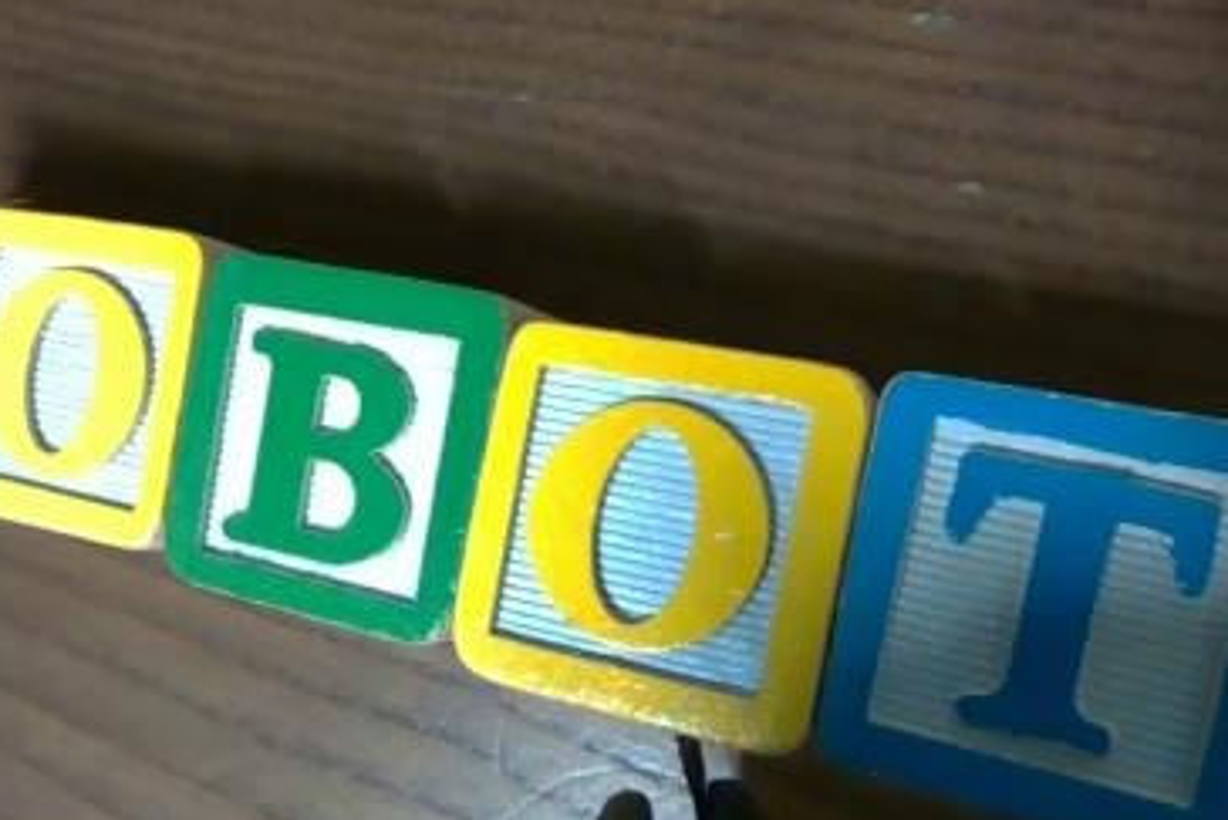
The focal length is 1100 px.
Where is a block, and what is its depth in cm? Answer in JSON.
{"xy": [1084, 528], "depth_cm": 7.8}
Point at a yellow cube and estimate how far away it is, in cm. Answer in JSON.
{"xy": [72, 288], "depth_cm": 10.3}
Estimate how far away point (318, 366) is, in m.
0.096
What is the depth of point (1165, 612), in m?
0.076
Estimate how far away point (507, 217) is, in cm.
12.5
